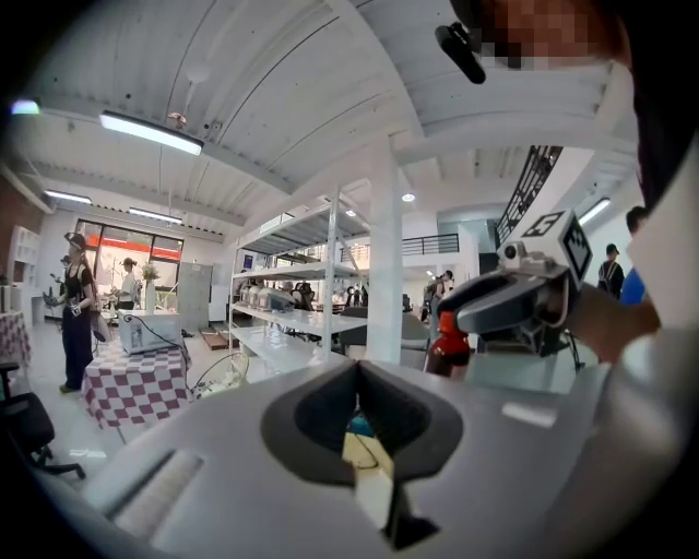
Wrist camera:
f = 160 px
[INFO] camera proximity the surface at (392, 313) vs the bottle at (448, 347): The bottle at (448, 347)
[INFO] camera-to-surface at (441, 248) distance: 6.67 m
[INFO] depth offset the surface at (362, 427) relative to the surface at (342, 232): -0.57 m
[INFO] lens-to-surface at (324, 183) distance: 1.91 m
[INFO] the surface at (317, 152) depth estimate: 1.66 m
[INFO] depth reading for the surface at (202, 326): 3.46 m
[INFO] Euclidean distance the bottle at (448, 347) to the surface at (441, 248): 7.68 m
